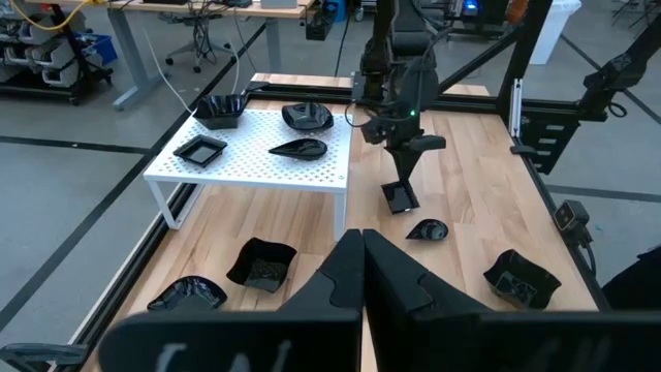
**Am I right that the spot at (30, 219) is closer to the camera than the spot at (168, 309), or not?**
No.

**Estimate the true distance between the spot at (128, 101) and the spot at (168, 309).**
2.66 m.

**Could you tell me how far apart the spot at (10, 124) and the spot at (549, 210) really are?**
3.28 m.

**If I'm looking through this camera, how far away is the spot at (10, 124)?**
2.38 m.

